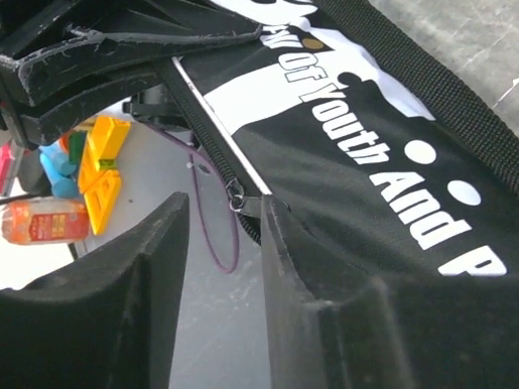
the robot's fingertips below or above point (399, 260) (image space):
above
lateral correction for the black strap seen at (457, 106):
right by 3.8 inches
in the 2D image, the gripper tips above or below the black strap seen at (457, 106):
below
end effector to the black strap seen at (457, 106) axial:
1.9 inches
